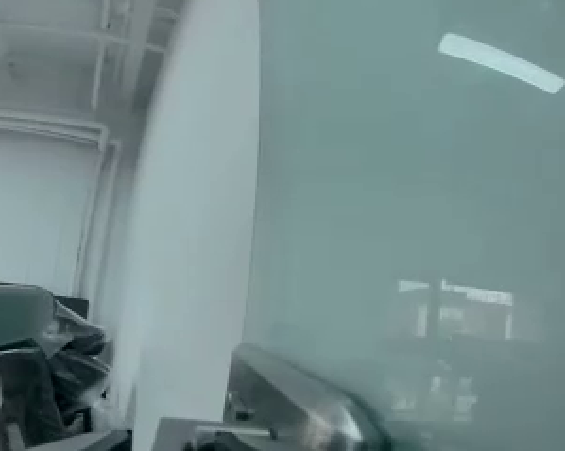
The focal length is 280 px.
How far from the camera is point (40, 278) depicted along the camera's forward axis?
2302mm

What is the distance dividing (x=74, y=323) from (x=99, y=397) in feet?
1.488

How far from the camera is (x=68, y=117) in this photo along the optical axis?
2664 millimetres

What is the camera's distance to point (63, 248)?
8.351 ft

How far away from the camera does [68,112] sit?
287.5cm

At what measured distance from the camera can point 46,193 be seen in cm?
258.8

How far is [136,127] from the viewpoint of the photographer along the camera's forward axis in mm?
3394

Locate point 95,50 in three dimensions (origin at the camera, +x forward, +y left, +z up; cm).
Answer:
(262.2, 184.5, 210.5)

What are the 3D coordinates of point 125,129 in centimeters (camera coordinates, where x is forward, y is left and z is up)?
(329.5, 187.1, 132.5)

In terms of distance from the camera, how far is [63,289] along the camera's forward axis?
241.4cm

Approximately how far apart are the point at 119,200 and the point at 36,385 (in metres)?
2.593

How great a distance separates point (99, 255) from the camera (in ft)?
8.890

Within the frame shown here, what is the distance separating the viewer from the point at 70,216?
2694mm

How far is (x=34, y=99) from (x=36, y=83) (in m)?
0.217

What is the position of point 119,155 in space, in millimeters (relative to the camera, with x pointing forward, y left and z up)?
(3155, 1889, 948)
